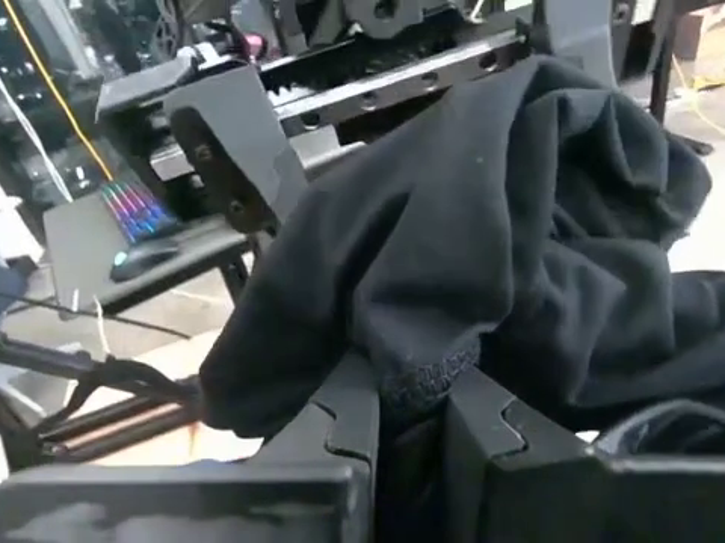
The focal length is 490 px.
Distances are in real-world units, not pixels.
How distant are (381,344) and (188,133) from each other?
97 millimetres

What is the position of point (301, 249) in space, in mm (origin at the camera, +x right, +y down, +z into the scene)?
(-13, -4, 100)

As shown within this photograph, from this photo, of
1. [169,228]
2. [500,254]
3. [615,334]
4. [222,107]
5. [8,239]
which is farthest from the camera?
[8,239]

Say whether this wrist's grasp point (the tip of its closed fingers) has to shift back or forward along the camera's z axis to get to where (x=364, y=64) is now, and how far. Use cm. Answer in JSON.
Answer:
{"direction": "forward", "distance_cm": 5.6}

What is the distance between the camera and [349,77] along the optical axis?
16.5 cm

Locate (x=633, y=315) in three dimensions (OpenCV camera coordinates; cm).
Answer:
(6.2, 1.0, 11.2)

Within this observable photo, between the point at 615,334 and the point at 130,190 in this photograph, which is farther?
the point at 130,190

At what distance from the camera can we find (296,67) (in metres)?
0.163

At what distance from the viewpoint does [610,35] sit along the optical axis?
143 millimetres

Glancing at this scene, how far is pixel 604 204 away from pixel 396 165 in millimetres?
59

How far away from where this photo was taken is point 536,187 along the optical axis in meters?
0.100

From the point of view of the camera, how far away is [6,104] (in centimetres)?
304.6

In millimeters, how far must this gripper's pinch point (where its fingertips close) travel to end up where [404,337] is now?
23

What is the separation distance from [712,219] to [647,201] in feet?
8.437

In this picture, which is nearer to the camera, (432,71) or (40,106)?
(432,71)

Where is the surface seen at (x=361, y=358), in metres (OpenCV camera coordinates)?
(0.000, 0.016, 0.092)

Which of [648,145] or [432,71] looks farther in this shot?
[432,71]

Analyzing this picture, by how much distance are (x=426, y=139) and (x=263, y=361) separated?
58mm

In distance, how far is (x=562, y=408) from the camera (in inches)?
4.24

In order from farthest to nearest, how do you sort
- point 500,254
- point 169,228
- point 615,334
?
point 169,228 → point 615,334 → point 500,254

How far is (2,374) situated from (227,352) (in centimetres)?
62.3

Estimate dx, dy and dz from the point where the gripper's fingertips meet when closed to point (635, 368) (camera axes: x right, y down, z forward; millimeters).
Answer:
(52, 4, 1)

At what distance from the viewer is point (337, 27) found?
0.158m

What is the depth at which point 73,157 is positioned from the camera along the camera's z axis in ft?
10.710

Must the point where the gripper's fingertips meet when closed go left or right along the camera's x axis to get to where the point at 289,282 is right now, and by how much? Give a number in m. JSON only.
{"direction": "left", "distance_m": 0.024}

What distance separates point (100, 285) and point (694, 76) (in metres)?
4.164

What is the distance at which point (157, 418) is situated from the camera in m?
0.658
